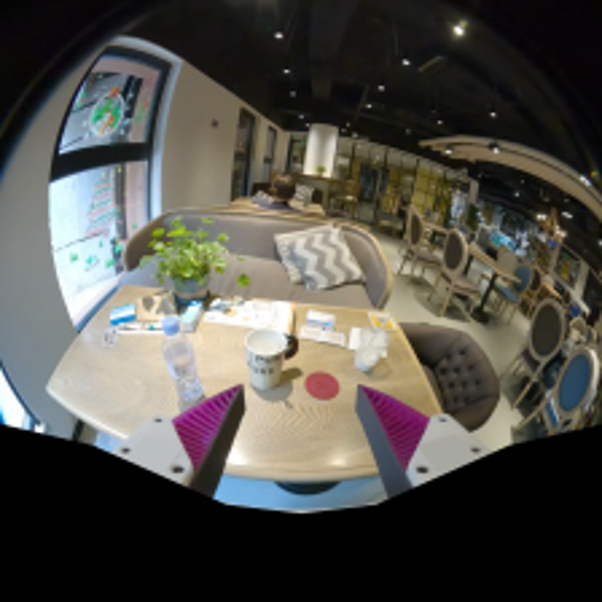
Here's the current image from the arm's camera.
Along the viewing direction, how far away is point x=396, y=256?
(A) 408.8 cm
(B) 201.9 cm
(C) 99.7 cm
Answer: (A)
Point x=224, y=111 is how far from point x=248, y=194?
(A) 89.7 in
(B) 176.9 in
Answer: (A)
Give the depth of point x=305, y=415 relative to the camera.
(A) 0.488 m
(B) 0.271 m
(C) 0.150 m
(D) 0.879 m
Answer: (A)
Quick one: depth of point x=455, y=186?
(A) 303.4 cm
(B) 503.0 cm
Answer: (B)
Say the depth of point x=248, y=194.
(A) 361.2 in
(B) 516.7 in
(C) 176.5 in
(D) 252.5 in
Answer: (C)
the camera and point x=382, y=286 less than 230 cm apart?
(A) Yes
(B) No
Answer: (A)
